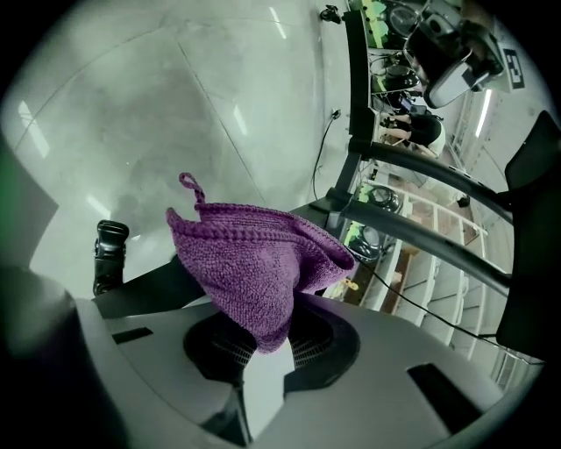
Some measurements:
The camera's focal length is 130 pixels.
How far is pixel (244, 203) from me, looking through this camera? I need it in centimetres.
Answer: 24.0 centimetres
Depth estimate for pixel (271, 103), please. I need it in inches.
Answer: 7.6 inches
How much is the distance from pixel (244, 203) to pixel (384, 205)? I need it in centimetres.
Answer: 121.5 centimetres
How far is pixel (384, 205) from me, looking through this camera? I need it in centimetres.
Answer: 95.2 centimetres
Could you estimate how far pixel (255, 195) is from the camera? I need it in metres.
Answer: 0.253 metres
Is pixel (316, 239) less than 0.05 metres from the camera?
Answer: no
